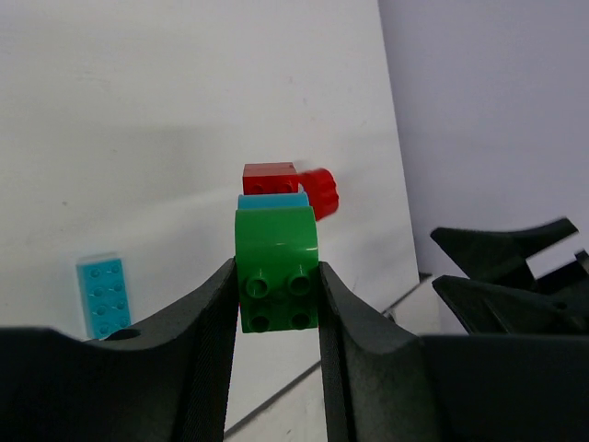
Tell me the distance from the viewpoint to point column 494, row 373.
0.032 meters.
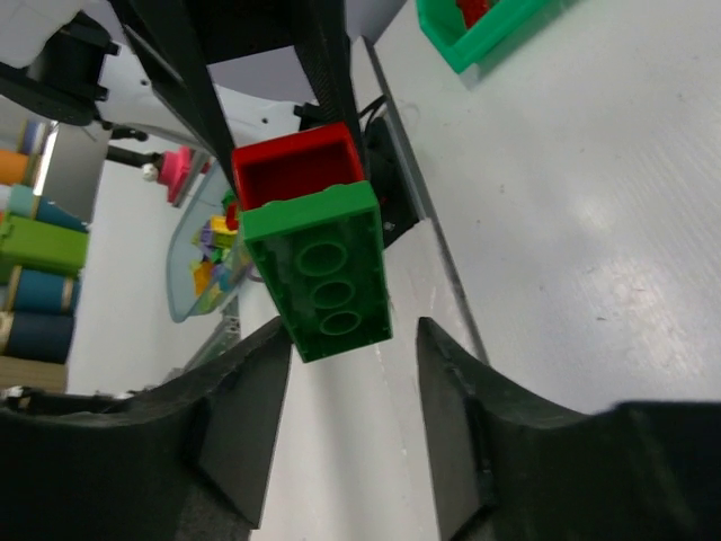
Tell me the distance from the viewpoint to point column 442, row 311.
0.472 meters.
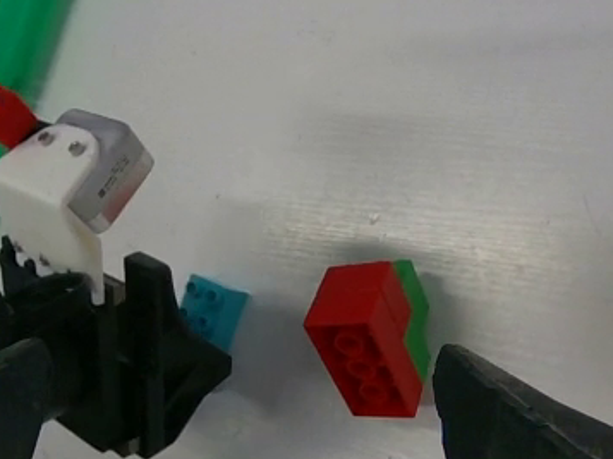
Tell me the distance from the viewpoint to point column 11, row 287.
0.302 meters.
